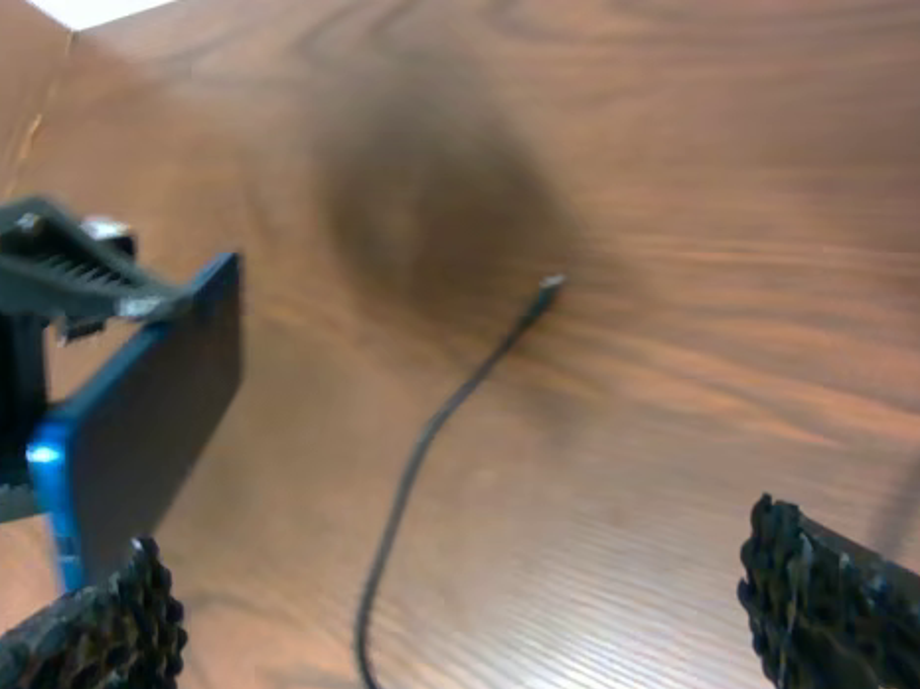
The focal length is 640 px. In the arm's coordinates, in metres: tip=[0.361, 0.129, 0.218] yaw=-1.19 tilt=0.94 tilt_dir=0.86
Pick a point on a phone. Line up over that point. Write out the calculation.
Phone: pixel (121, 437)
Going straight down, the gripper lands at: (722, 596)
Gap right in the image ≈ -0.129 m
Gap up in the image ≈ 0.043 m
Image right, in the arm's axes = (cos(yaw), sin(yaw)) = (cos(-1.19), sin(-1.19)) = (0.372, -0.928)
Image up, in the arm's axes = (-sin(yaw), cos(yaw)) = (0.928, 0.372)
Move = gap right × image right + gap up × image up = -0.129 × (0.372, -0.928) + 0.043 × (0.928, 0.372) = (-0.008, 0.136) m
Target = tip + move = (0.361, 0.129) + (-0.008, 0.136) = (0.353, 0.265) m
Length of the move = √((-0.008)² + 0.136²) = 0.136 m
Lined up to begin with (within 0.02 m)? 0.136 ≥ 0.02, so no
